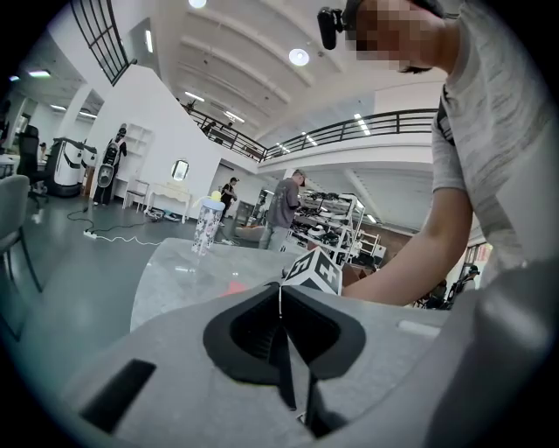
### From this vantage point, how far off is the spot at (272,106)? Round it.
4.4 m

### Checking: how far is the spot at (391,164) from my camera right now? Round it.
1.7 m

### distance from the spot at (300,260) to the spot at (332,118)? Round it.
4.5 m

